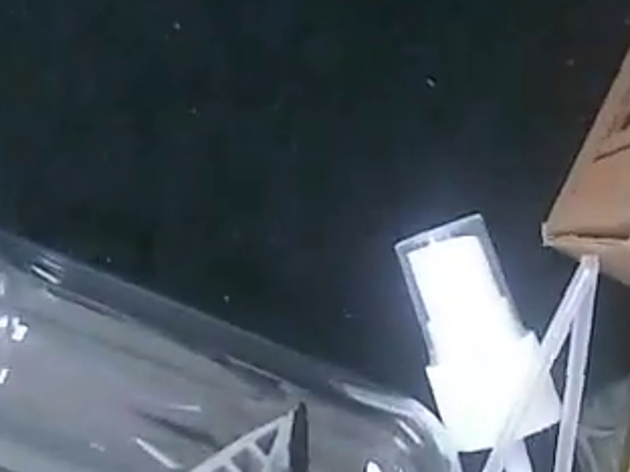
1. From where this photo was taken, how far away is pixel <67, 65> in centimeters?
18.2
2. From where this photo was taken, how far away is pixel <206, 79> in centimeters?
18.2
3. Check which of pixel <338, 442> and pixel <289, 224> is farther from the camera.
pixel <289, 224>
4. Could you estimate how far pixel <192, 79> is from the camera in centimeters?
18.2
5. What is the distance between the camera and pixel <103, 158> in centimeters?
18.2
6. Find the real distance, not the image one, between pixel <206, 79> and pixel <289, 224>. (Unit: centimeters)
3.2
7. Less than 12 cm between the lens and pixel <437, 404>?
No.
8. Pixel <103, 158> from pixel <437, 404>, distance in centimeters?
7.9
